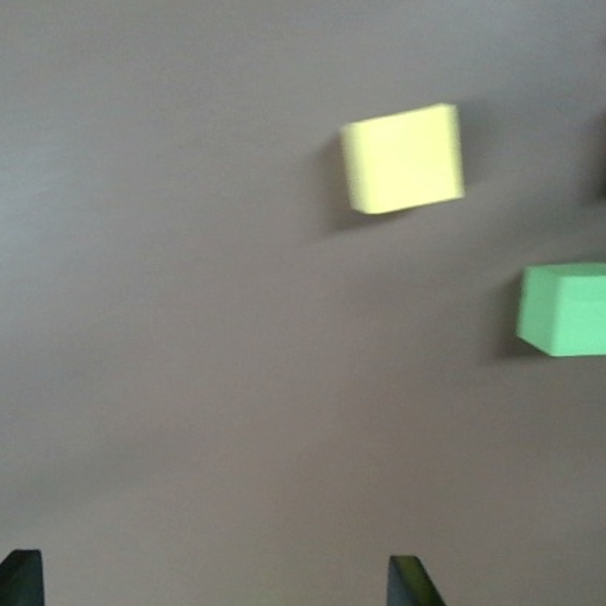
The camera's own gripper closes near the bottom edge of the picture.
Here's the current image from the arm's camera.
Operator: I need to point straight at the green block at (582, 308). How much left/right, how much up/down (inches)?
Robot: right 9.7, then up 3.1
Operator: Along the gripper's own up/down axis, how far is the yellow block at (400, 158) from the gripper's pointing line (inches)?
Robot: up 6.9
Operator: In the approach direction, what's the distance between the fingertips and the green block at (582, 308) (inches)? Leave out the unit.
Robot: 10.3
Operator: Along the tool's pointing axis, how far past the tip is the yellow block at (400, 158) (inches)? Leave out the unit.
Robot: 9.2
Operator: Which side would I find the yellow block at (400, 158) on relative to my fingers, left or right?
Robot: right
